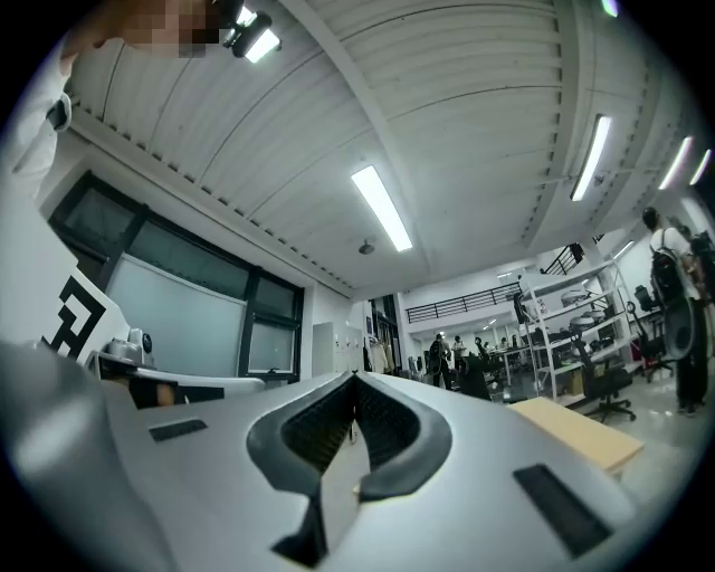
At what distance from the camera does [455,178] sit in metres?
1.45

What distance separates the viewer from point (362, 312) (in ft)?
13.99

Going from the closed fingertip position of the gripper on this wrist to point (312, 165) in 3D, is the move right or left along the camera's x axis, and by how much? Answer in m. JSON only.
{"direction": "left", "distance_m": 0.396}

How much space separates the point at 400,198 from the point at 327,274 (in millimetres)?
1882

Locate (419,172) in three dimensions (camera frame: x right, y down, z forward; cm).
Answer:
(63.6, -117.2, 143.5)

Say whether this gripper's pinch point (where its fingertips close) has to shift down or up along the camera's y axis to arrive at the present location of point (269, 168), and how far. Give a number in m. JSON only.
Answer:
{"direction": "up", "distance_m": 1.205}

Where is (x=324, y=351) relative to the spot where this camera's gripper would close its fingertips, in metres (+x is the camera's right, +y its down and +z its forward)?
(-0.432, 0.812, 2.183)

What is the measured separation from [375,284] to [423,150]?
265.5 centimetres

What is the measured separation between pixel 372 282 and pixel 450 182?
94.19 inches

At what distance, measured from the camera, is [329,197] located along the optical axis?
66.30 inches

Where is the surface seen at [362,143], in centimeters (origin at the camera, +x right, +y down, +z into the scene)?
(5.8, -124.7, 117.8)

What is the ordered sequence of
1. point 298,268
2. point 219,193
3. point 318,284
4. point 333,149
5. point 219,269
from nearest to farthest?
point 333,149
point 219,193
point 219,269
point 298,268
point 318,284

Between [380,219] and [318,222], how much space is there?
840 millimetres

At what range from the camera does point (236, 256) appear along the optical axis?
207.6cm

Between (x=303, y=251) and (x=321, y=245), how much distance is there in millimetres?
333

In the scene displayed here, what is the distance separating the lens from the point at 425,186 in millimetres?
1569

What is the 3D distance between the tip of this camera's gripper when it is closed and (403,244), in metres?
1.99

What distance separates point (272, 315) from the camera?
2345 mm

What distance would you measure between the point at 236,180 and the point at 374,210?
4.755ft

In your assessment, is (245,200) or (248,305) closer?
(245,200)

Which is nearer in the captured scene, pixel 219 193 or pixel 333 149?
pixel 333 149

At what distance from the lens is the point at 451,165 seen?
1329mm

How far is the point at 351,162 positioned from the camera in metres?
1.34

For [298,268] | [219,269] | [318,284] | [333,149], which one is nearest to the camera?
[333,149]

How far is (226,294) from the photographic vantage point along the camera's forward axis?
1943 mm

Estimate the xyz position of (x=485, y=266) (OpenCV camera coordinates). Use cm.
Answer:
(234.6, -42.6, 261.9)
